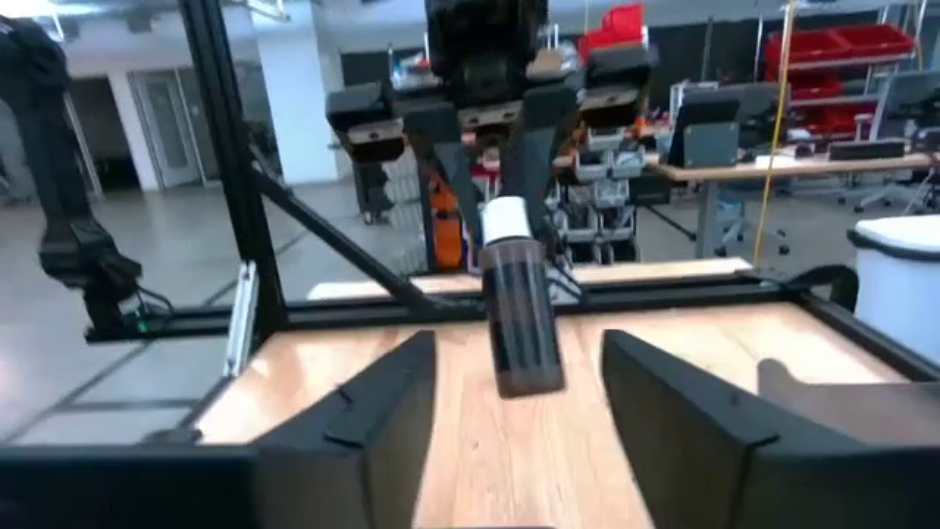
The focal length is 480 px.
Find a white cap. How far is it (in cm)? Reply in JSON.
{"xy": [504, 210], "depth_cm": 24.2}
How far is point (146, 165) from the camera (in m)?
5.300
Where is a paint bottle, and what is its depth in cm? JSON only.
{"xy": [520, 315], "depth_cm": 22.3}
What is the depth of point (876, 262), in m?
1.610
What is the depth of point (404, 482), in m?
0.077
